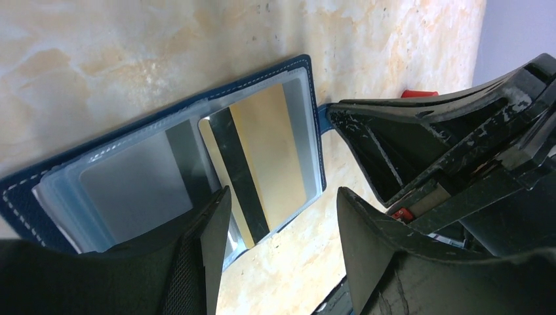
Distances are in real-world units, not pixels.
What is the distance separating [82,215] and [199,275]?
0.174 ft

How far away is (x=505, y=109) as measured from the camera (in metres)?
0.110

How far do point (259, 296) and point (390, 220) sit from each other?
0.479 ft

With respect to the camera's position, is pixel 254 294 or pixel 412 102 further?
pixel 254 294

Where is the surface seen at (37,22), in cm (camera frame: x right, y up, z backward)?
(-7.8, 4.3, -9.0)

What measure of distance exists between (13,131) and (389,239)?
0.402ft

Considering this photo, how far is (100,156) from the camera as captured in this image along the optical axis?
0.353 feet

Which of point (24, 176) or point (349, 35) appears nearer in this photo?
point (24, 176)

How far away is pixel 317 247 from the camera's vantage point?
253 mm

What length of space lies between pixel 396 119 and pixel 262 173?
0.271ft

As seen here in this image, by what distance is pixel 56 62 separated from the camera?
0.311 ft

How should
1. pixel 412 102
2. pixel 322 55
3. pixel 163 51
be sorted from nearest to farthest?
pixel 163 51, pixel 412 102, pixel 322 55

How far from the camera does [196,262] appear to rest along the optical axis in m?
0.091

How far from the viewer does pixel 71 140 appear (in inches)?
4.04

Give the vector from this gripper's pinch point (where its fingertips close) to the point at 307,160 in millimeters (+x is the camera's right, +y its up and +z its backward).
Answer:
(17, 17, -44)

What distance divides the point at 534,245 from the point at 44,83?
20.3 cm

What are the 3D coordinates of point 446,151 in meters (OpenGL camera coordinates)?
(0.085, 0.003, -0.147)

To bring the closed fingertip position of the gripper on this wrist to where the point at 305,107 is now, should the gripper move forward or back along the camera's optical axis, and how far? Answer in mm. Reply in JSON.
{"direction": "forward", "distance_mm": 32}

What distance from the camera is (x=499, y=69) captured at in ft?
1.902

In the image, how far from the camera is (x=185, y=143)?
5.15 inches

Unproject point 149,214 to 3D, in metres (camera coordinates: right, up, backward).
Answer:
(-0.059, -0.025, -0.125)

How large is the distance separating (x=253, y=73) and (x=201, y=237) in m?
0.098

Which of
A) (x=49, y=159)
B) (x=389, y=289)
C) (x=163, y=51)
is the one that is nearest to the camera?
(x=389, y=289)

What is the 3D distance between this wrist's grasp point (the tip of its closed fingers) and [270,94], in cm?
5.5

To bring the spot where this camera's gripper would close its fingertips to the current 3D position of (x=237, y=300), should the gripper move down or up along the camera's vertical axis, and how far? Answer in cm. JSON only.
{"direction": "down", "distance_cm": 7.7}

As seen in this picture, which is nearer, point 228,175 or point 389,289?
point 389,289

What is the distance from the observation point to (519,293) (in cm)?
3.8
